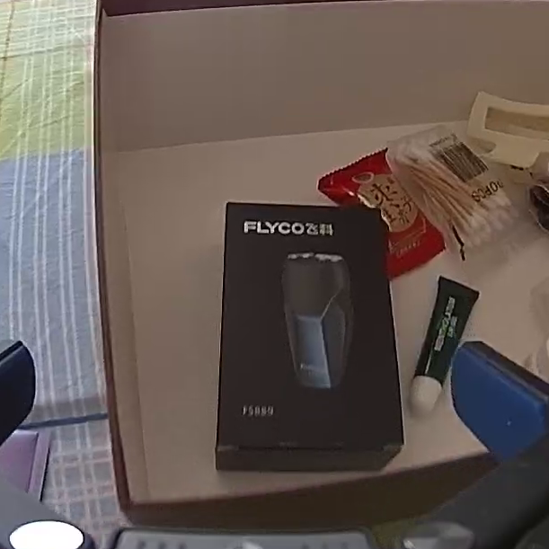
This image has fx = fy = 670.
### If a hand at the photo's centre retreats from the red sachet seen at <364, 183>, does it go left or right?
(A) right
(B) left
(B)

### Bucketing x into two bins where bin 0 is the right half, which does the red sachet seen at <364, 183> fall in, column 1 or column 0?
(A) column 1
(B) column 0
(B)

